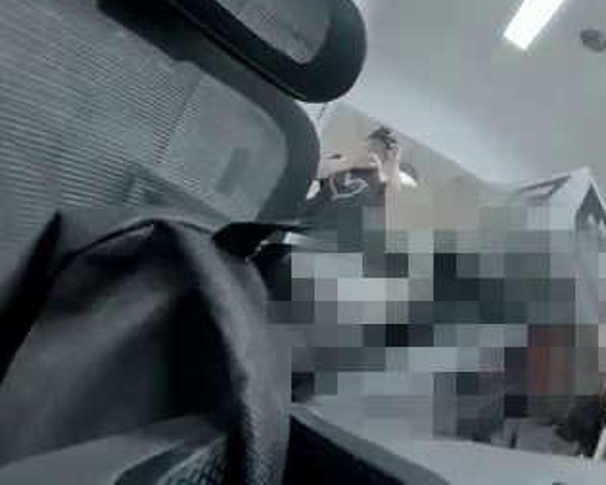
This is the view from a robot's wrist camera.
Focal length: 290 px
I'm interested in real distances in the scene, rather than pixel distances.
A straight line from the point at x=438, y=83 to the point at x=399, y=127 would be 0.67 m long.
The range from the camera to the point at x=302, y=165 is 0.41 m.
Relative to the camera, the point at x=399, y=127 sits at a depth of 2.97 m.
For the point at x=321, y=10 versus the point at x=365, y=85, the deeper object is the point at x=365, y=85.
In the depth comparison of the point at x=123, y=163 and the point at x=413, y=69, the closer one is the point at x=123, y=163.
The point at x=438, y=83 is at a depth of 2.85 m.
